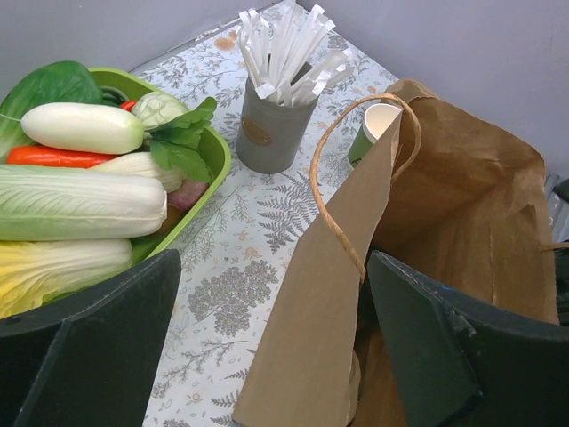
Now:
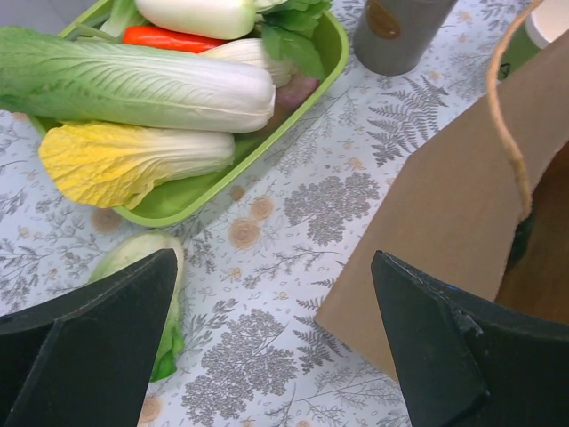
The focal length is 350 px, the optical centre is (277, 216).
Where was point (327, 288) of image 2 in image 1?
[241, 380]
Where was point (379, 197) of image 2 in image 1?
[278, 281]
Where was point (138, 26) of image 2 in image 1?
[24, 146]
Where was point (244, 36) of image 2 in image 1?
[133, 151]
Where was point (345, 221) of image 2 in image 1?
[250, 308]
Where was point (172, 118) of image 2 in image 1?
[63, 230]
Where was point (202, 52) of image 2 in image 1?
[92, 166]
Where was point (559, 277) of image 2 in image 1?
hidden
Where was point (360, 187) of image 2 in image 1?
[259, 273]
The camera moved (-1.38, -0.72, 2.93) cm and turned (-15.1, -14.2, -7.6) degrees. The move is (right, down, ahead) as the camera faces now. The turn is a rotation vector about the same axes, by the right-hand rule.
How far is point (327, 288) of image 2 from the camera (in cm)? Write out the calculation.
In image 1: (241, 380)
Lens distortion: small
Without the rotation = (241, 380) rotated by (15.1, 14.2, 7.6) degrees = (314, 278)
Shift in x = 314 - 327 = -13 px
Pixels from centre = 314 - 277 = 37 px
Depth = (focal length · move right - pixels from centre · move ahead) / shift = (350 · (-1.38) - 37 · 2.93) / (-13) = (-483 - 108.41) / (-13) = -591.41 / (-13) = 45.5 cm
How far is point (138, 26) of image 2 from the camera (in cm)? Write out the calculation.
In image 1: (24, 146)
Lens distortion: small
Without the rotation = (24, 146) rotated by (15.1, 14.2, 7.6) degrees = (137, 32)
Shift in y = 32 - 26 = 6 px, too small to triangulate
Depth by eye ≈ 39.4 cm
